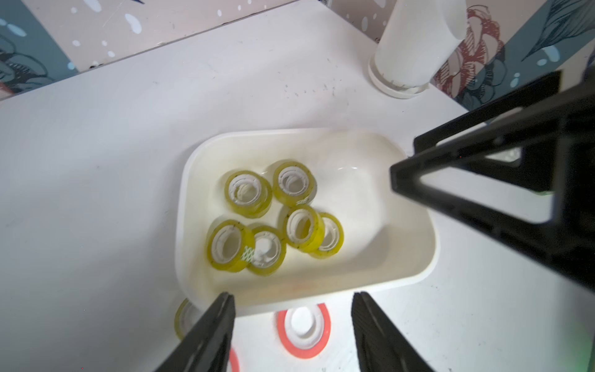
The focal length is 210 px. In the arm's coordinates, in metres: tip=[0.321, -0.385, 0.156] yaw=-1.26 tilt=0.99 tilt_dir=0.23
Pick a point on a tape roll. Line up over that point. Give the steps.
Tape roll: pixel (230, 247)
Spot straight below the gripper: (280, 303)
Error right in the image: about -0.051 m
Error up in the image: about 0.049 m
Image right, in the arm's axes = (cos(yaw), sin(yaw)) = (cos(-1.26), sin(-1.26)) = (0.306, -0.952)
Image up, in the arm's axes = (-sin(yaw), cos(yaw)) = (0.952, 0.306)
Move = error right * image right + error up * image up = -0.051 * (0.306, -0.952) + 0.049 * (0.952, 0.306) = (0.031, 0.064) m
Goal = tip + move = (0.321, -0.385) + (0.031, 0.064) = (0.352, -0.321) m
Length of the move = sqrt(0.031^2 + 0.064^2) = 0.071 m
Lined up already (within 0.02 m)? 0.071 >= 0.02, so no
